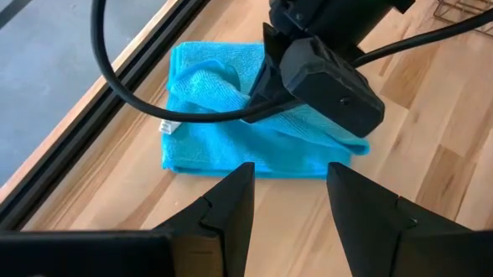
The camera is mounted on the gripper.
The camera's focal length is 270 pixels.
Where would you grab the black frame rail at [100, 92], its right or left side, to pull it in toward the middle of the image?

right

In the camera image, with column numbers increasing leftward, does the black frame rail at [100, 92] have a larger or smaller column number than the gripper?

larger

